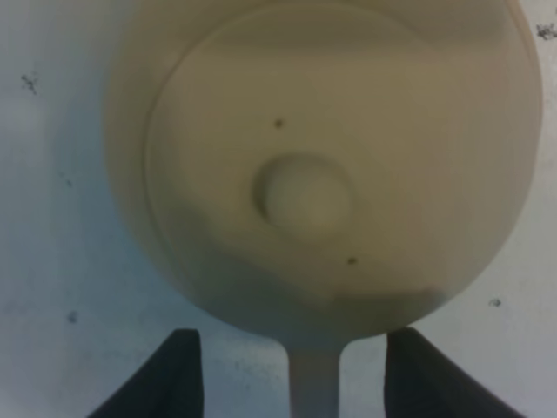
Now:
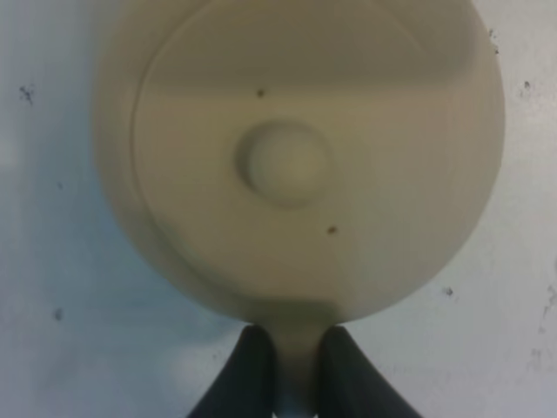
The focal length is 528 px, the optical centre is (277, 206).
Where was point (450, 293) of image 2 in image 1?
[498, 303]
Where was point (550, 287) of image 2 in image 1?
out of view
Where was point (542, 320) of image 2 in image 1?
out of view
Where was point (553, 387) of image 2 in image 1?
out of view
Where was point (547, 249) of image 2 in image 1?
out of view
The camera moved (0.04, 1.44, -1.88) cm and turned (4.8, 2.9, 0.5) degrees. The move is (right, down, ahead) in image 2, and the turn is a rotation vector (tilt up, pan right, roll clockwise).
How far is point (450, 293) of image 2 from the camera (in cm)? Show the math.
In image 1: (498, 303)
Lens distortion: small
With the camera's turn undone = (498, 303) rotated by (-4.8, -2.9, -0.5) degrees = (472, 345)
Disparity in y = 345 - 293 = 52 px
Pixels from centre = 345 - 206 = 139 px
Depth = (focal length * move down - pixels from centre * move ahead) / disparity = (528 * 1.44 - 139 * (-1.88)) / 52 = (760.32 - (-261.32)) / 52 = 1021.64 / 52 = 19.6 cm
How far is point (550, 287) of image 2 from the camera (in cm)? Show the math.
In image 1: out of view, so can't triangulate
Depth ~ 18.4 cm
